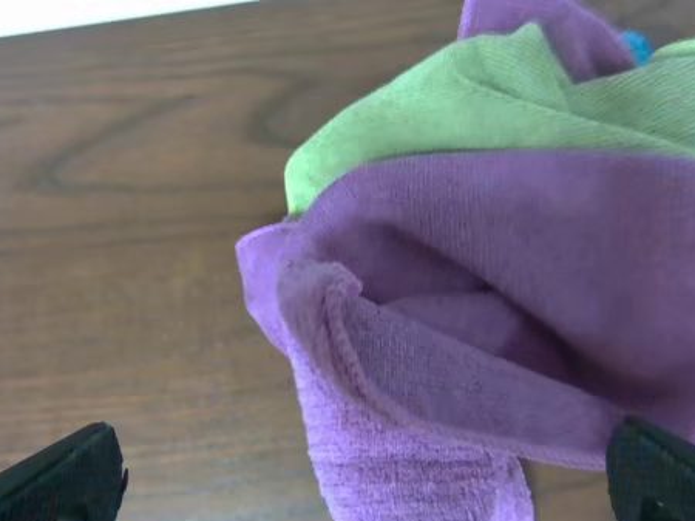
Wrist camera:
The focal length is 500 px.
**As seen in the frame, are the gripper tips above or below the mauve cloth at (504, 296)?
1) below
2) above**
1

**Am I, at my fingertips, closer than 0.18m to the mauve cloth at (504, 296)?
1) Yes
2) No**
1

